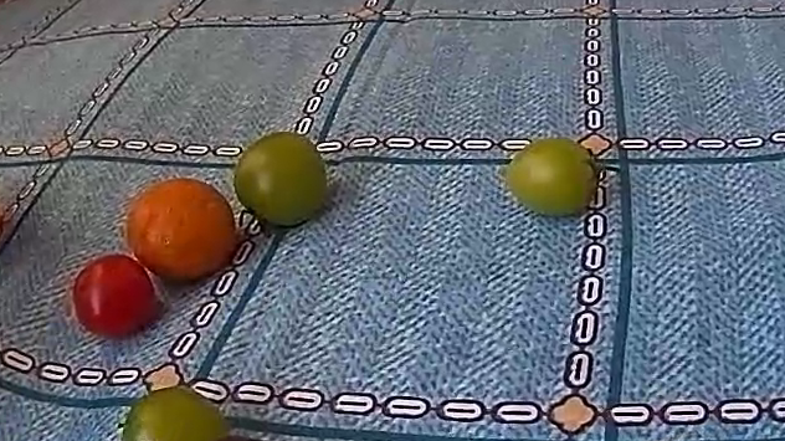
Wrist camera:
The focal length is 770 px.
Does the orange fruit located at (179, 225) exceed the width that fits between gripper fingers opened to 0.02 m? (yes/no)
Yes

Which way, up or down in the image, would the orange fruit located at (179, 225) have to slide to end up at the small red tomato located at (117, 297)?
Down

